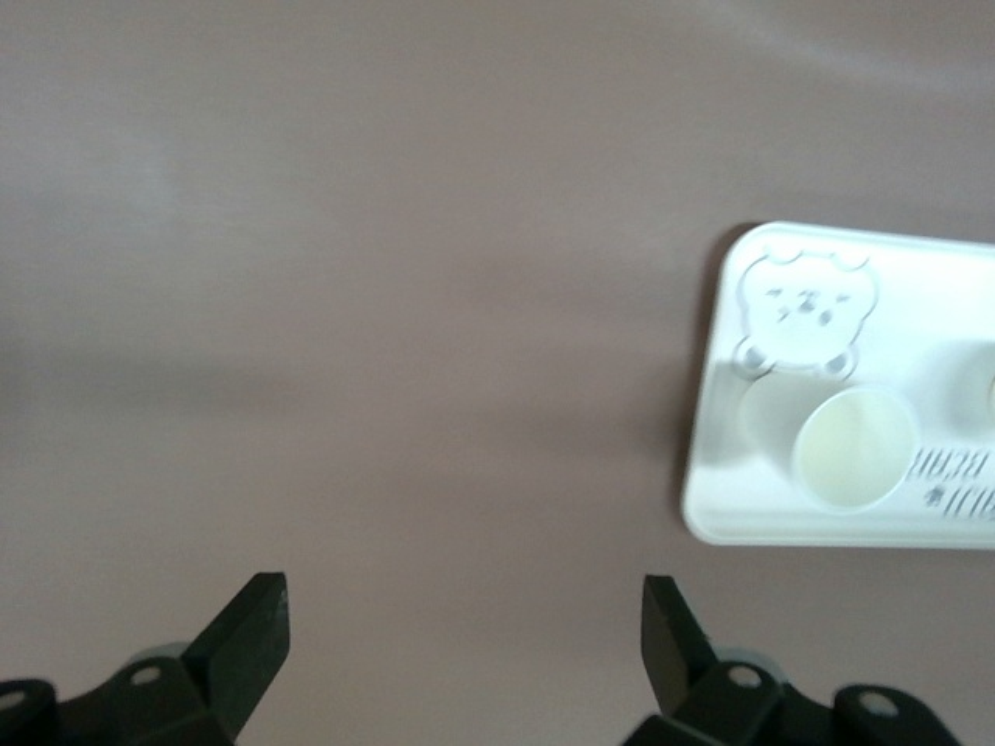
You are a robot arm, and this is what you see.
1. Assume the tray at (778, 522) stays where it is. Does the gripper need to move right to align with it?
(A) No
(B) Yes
B
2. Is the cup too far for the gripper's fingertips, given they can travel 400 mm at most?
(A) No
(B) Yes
A
